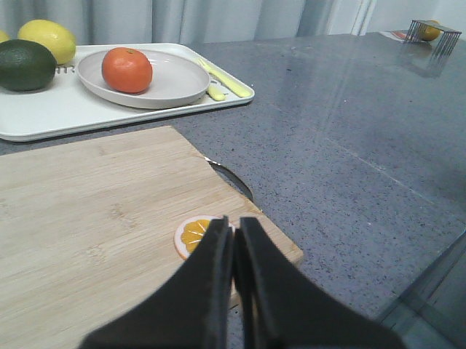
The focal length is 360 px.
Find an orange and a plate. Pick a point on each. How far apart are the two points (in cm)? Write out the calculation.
Orange: pixel (127, 68), depth ≈ 49.5 cm
Plate: pixel (180, 83), depth ≈ 60.3 cm
Offset in the image plane ≈ 5.7 cm
Depth offset = 60.3 - 49.5 = 10.8 cm
Distance = √(offset in the image plane² + depth offset²) = √(5.7² + 10.8²) = 12.2 cm
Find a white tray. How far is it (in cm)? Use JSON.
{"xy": [65, 108], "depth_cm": 46.8}
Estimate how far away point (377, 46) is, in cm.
111.1
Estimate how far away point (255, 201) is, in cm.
38.4
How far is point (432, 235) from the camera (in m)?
0.39
